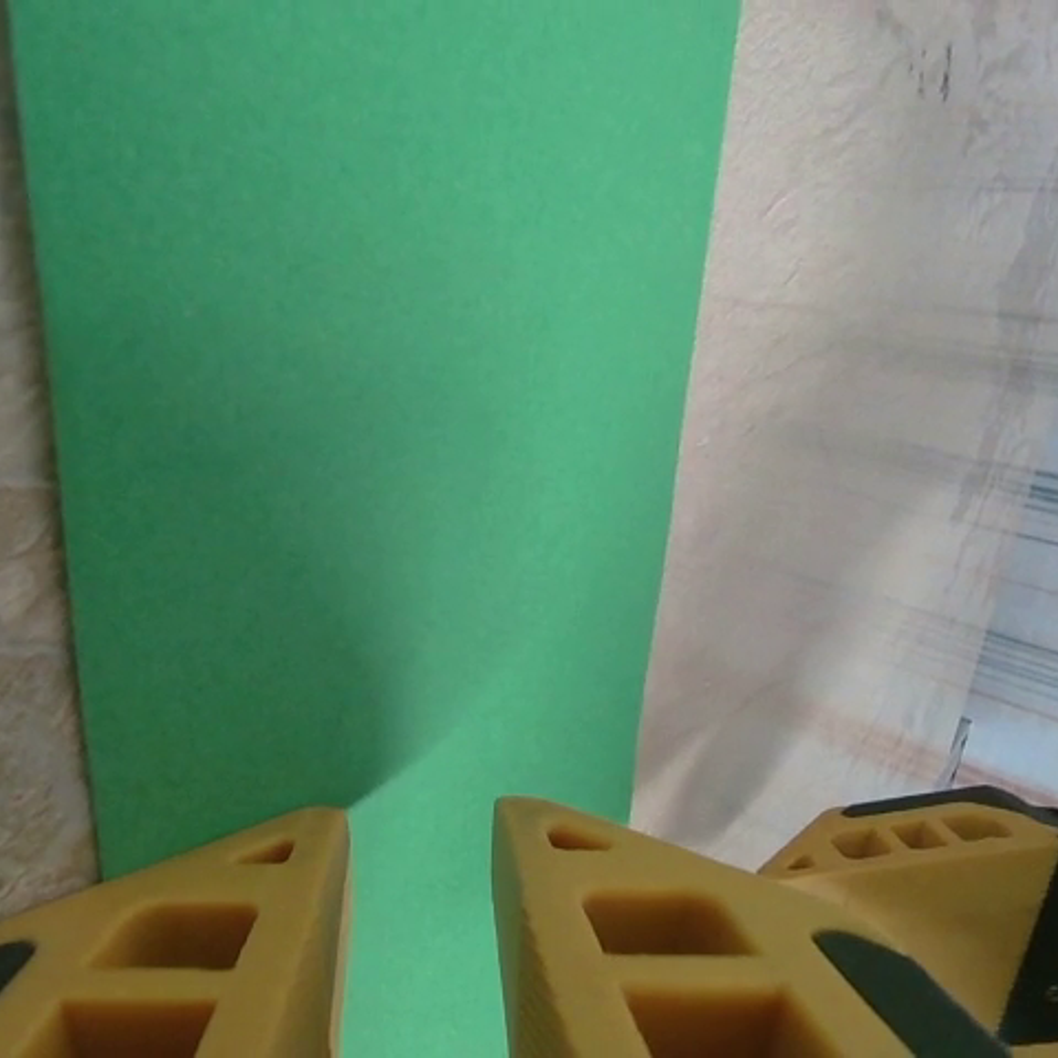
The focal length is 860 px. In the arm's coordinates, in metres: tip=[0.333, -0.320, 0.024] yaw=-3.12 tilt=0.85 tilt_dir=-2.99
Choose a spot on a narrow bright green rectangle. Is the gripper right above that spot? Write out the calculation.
Narrow bright green rectangle: pixel (371, 397)
Spot straight below the gripper: (368, 809)
Error right in the picture ≈ 0.000 m
Error up in the picture ≈ 0.047 m
Picture right, in the arm's axes = (cos(yaw), sin(yaw)) = (cos(-3.12), sin(-3.12)) = (-1.000, -0.022)
Picture up, in the arm's axes = (-sin(yaw), cos(yaw)) = (0.022, -1.000)
Move = error right × picture right + error up × picture up = 0.000 × (-1.000, -0.022) + 0.047 × (0.022, -1.000) = (0.001, -0.047) m
Goal = tip + move = (0.333, -0.320) + (0.001, -0.047) = (0.334, -0.367) m
Distance to move = √(0.001² + (-0.047)²) = 0.047 m
Lined up (within 0.02 m)? 0.047 ≥ 0.02, so no
